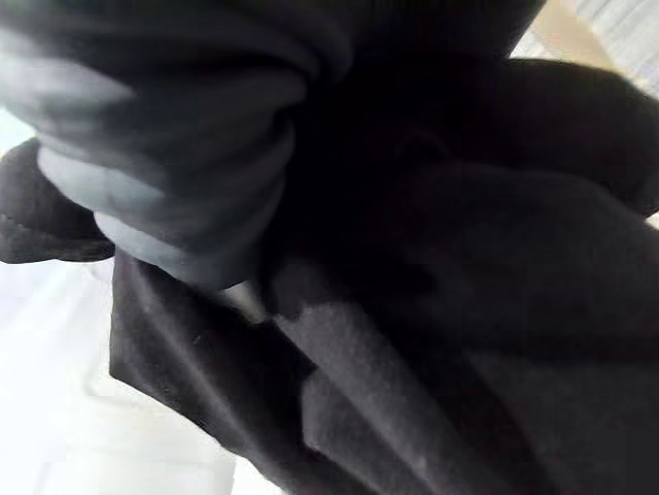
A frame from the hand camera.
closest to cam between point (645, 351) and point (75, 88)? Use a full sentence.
Of point (645, 351) and point (75, 88), the lower depth value goes to point (75, 88).

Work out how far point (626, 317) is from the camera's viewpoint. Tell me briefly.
The distance from the camera to point (626, 317) is 7.1 centimetres.

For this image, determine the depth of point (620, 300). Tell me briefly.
The camera is separated from point (620, 300) by 7.2 centimetres.

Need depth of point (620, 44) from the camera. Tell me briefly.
Judging by eye, point (620, 44) is 66.9 centimetres from the camera.

